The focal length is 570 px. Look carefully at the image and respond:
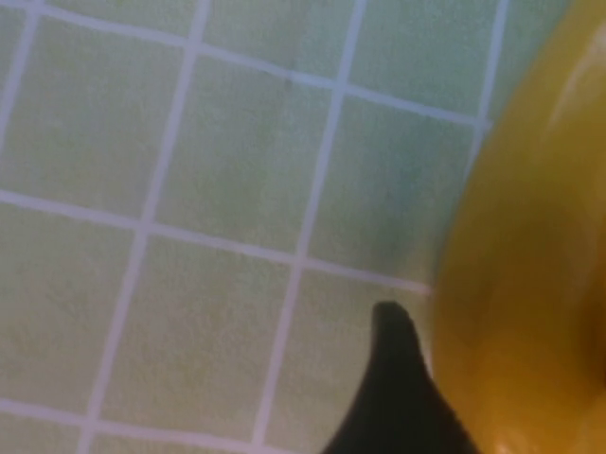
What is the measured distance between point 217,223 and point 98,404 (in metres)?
0.054

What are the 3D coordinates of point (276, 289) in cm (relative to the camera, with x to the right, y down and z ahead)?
(-0.7, 1.4, 15.4)

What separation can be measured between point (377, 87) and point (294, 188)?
0.038m

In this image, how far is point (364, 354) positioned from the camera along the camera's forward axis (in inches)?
6.16

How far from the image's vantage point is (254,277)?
0.502 feet

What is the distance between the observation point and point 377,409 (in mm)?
76

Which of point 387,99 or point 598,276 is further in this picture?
point 387,99

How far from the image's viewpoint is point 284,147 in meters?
0.158

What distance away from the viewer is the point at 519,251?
0.469ft

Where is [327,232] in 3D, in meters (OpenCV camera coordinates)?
(0.007, -0.002, 0.158)

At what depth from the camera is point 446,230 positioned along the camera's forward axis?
0.163 meters

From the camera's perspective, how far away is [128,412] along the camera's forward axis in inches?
5.71

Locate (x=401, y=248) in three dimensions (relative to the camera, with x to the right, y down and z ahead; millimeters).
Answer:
(28, 3, 160)

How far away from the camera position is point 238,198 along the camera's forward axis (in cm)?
15.5

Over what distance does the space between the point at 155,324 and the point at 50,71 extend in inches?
2.80

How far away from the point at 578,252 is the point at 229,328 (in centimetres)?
8.9

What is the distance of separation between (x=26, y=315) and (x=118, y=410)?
33 millimetres

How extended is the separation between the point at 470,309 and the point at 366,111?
6.2cm

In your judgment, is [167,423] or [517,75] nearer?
[167,423]

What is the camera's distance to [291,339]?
15.3cm

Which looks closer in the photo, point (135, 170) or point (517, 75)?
point (135, 170)
